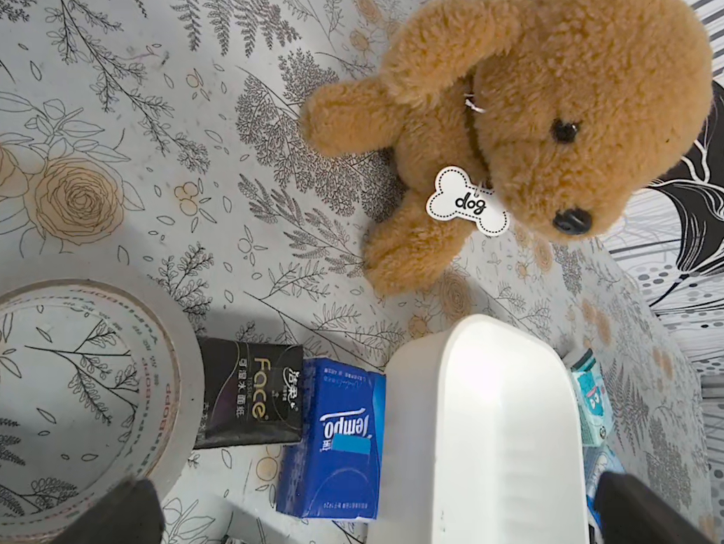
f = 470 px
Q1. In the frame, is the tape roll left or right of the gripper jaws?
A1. left

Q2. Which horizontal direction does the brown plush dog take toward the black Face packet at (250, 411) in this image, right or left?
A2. left

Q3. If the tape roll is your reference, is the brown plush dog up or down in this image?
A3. up

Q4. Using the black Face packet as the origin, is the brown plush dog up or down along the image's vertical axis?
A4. up

